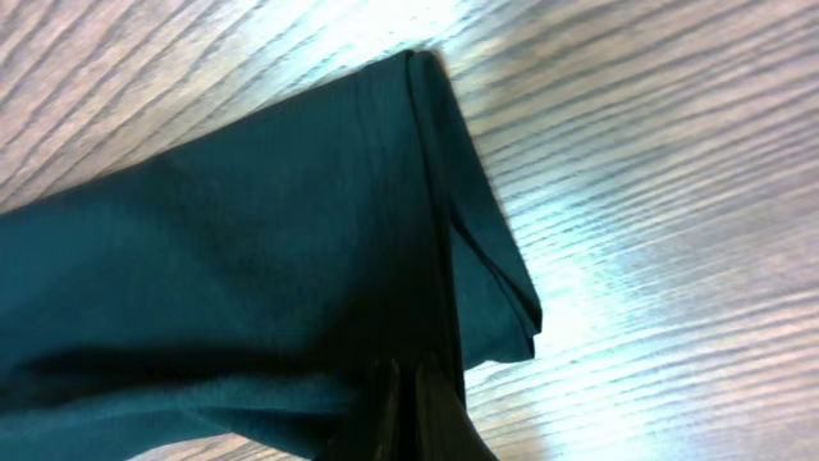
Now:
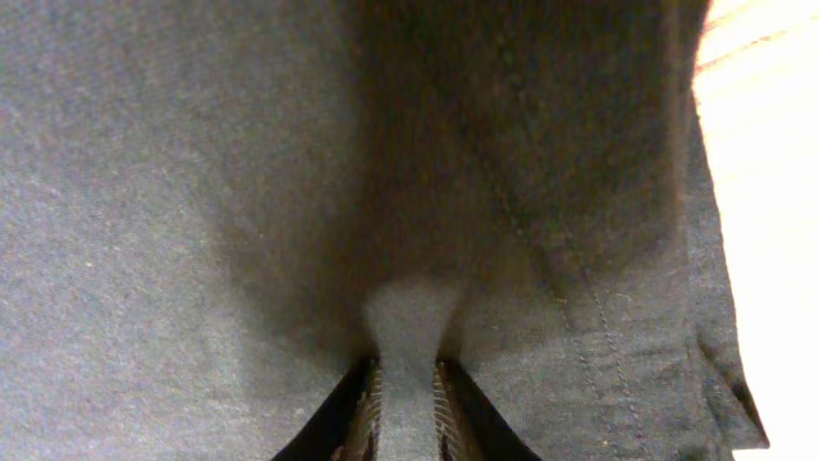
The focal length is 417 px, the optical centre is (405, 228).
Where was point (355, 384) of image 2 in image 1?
on the gripper
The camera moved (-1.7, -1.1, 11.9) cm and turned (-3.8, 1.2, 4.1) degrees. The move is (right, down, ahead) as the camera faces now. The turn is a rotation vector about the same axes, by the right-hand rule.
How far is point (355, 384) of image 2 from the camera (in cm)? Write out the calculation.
Same point in image 1: it moves with the camera, so can't triangulate
Depth by eye: about 7.7 cm
